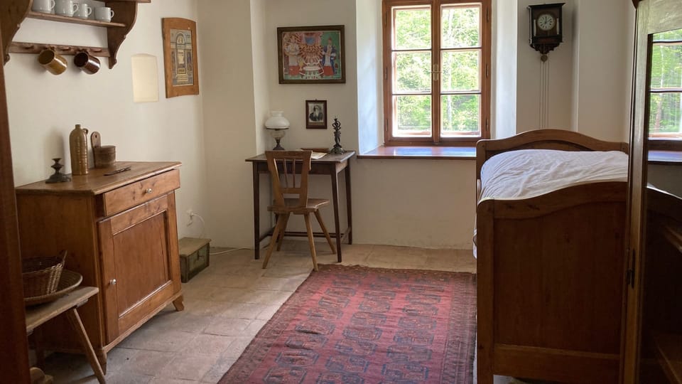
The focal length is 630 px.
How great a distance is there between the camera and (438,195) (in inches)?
203

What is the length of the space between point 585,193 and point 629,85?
2337mm

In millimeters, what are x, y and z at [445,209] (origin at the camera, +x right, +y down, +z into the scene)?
(855, 142, 5164)

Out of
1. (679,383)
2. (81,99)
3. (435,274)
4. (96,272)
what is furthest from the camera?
(435,274)

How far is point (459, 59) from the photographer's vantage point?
5613mm

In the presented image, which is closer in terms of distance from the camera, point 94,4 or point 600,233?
point 600,233

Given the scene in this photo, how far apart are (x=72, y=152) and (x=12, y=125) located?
33 centimetres

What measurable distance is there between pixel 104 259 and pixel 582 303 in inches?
85.5

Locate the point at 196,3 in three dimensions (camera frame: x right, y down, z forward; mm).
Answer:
(-1153, -1499, 5051)

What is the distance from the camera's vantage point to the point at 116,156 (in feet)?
13.1

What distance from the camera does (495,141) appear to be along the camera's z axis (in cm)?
411

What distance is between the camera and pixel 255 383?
9.83 feet

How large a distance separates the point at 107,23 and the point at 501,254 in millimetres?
2598

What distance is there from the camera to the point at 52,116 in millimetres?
3391

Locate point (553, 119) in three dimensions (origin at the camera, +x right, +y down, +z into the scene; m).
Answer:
(1.55, -0.53, 4.63)

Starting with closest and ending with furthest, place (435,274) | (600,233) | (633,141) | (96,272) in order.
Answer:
(633,141) < (600,233) < (96,272) < (435,274)

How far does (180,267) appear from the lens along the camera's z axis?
14.7 ft

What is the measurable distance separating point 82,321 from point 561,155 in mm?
2674

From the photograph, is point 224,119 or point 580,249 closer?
point 580,249

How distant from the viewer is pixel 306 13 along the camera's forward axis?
523 centimetres

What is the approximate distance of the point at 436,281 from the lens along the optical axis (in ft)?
14.4

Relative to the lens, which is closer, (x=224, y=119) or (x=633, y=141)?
(x=633, y=141)

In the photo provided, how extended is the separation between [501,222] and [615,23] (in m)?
2.59
